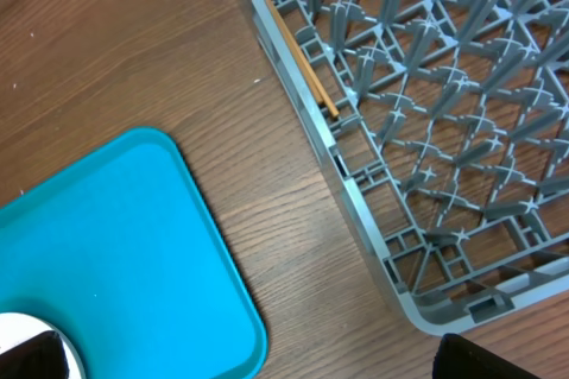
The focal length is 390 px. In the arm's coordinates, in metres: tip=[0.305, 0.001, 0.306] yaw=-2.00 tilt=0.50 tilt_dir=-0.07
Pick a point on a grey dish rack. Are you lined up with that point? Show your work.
Grey dish rack: at (474, 153)
Where the gripper would land: (306, 257)
Gap right in the picture ≈ 0.147 m
Gap up in the picture ≈ 0.097 m
Picture right, in the arm's axes = (cos(yaw), sin(yaw)) = (cos(-2.00), sin(-2.00)) = (-0.416, -0.909)
Picture up, in the arm's axes = (-sin(yaw), cos(yaw)) = (0.909, -0.416)
Move = gap right × picture right + gap up × picture up = 0.147 × (-0.416, -0.909) + 0.097 × (0.909, -0.416) = (0.027, -0.174) m
New position = tip + move = (0.305, 0.001) + (0.027, -0.174) = (0.332, -0.173) m
Length of the move = √(0.027² + (-0.174)²) = 0.176 m
Lined up (within 0.02 m)? 0.176 ≥ 0.02, so no
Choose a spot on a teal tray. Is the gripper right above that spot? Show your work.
Teal tray: at (100, 257)
Where the gripper would land: (306, 257)
Gap right in the picture ≈ -0.240 m
Gap up in the picture ≈ -0.004 m
Picture right, in the arm's axes = (cos(yaw), sin(yaw)) = (cos(-2.00), sin(-2.00)) = (-0.416, -0.909)
Picture up, in the arm's axes = (-sin(yaw), cos(yaw)) = (0.909, -0.416)
Move = gap right × picture right + gap up × picture up = -0.240 × (-0.416, -0.909) + (-0.004) × (0.909, -0.416) = (0.096, 0.220) m
New position = tip + move = (0.305, 0.001) + (0.096, 0.220) = (0.401, 0.221) m
Length of the move = √(0.096² + 0.220²) = 0.240 m
Lined up (within 0.02 m)? 0.240 ≥ 0.02, so no
